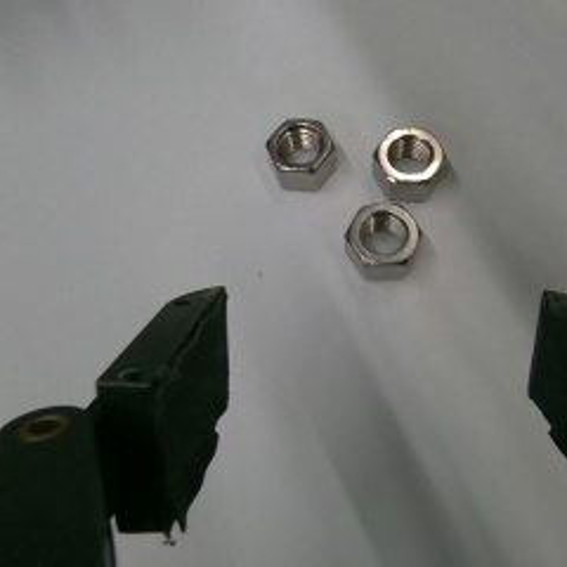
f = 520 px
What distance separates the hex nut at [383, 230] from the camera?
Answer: 169 mm.
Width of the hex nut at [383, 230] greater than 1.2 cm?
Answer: Yes.
